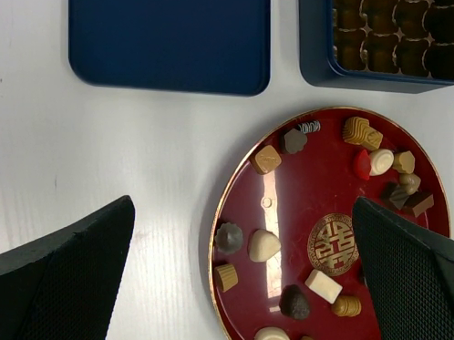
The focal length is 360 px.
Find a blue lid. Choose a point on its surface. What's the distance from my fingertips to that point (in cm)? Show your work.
Where the fingertips would meet: at (242, 207), depth ≈ 14.9 cm
Blue lid: at (170, 15), depth ≈ 34.0 cm
Forward = object depth - fingertip depth = 34.0 - 14.9 = 19.1 cm
Right of the fingertips ≈ -7.4 cm
Down from the fingertips ≈ -15.9 cm
Total distance = sqrt(forward^2 + right^2 + down^2) = sqrt(19.1^2 + (-7.4)^2 + (-15.9)^2) = 25.9 cm
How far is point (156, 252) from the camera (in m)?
0.334
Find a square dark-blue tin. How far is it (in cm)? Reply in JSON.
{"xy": [384, 15], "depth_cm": 37.3}
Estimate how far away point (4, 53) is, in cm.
29.2
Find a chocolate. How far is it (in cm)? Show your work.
Pixel: (295, 306)
Edges: (294, 285), (294, 318)
Span in pixels = 318 - 285 = 33 px
Real span ≈ 3.2 cm
Distance = focal length * real span / span in pixels = 360 * 3.2 / 33 = 34.9 cm
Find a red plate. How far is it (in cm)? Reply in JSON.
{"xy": [309, 195], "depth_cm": 38.7}
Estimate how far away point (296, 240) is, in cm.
38.1
